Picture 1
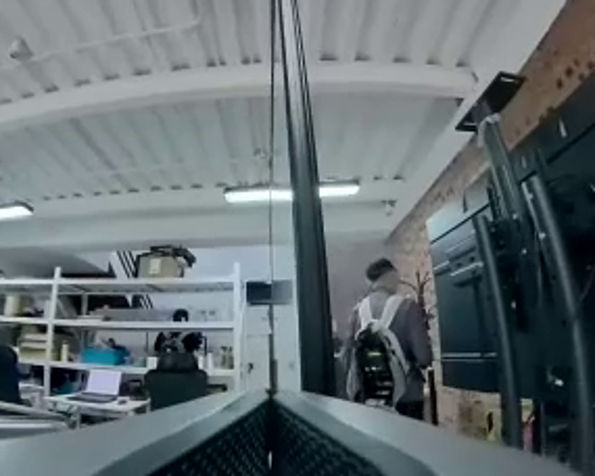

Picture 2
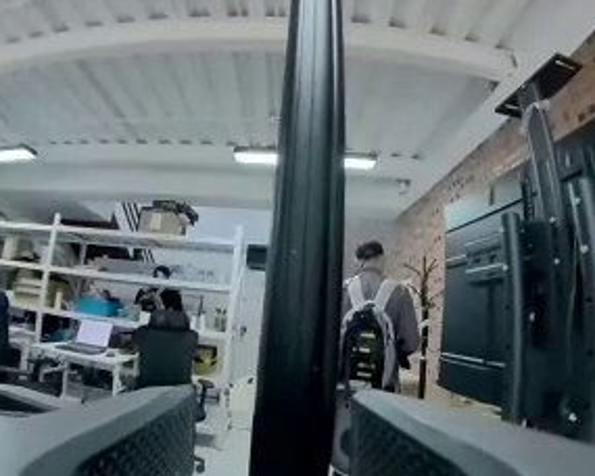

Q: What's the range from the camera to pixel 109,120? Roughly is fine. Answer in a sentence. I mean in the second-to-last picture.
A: I'd estimate 6 feet.
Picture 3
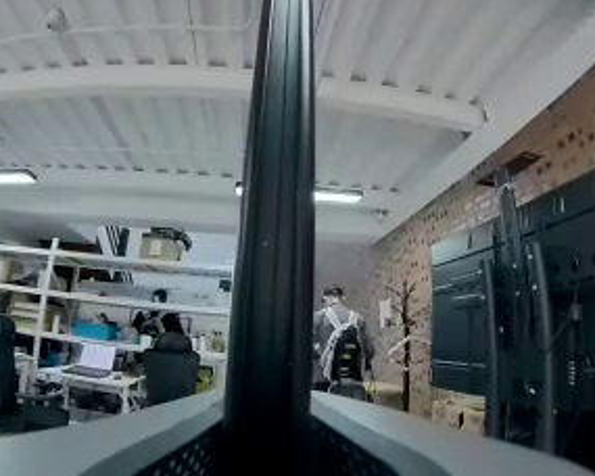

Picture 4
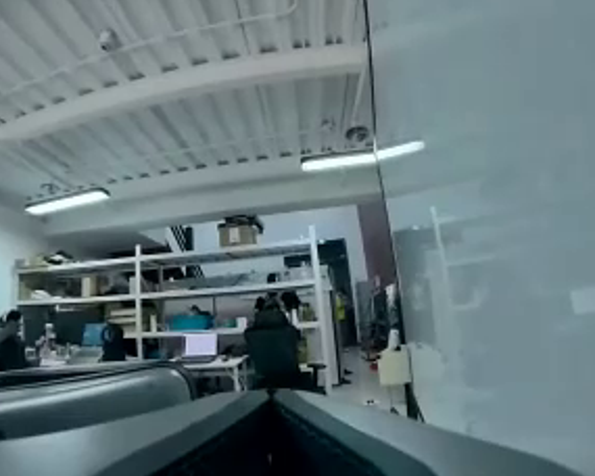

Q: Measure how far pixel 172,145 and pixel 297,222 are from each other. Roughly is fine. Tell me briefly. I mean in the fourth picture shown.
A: Approximately 6 feet.
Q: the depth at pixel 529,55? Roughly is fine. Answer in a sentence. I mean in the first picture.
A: Pixel 529,55 sits about 4 feet away.
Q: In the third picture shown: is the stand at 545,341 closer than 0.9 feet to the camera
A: nope
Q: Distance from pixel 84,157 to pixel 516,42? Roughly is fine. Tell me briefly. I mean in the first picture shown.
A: roughly 10 feet
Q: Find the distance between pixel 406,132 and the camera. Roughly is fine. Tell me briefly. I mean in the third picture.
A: Maybe 7 feet.
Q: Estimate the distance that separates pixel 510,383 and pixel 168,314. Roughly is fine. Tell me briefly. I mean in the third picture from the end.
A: Best guess: 7 feet.
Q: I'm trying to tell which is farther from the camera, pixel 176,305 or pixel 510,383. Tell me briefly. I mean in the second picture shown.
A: Pixel 176,305, by depth.
